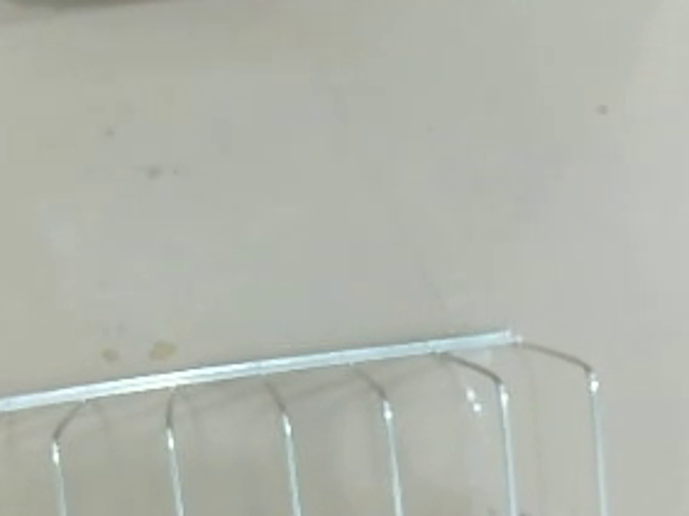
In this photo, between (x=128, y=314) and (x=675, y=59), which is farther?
(x=675, y=59)

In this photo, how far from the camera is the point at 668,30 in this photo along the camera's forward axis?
426 millimetres

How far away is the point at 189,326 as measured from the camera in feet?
1.260

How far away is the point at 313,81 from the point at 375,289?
0.325ft

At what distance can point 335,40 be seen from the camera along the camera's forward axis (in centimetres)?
40.6

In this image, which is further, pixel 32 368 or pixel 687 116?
pixel 687 116

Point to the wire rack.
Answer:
(186, 480)

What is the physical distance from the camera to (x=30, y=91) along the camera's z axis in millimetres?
390

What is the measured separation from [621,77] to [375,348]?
0.598ft

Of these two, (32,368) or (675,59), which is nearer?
(32,368)

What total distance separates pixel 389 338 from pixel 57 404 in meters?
0.151

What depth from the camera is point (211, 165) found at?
39.3cm

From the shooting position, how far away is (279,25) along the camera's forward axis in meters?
0.404

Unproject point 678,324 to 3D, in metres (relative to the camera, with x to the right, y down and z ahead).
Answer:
(0.161, 0.029, 0.408)

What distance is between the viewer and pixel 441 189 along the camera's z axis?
40.2cm

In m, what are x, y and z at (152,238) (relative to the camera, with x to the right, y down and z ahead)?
(-0.085, -0.010, 0.387)

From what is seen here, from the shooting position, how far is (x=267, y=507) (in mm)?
377

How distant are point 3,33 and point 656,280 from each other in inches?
13.05
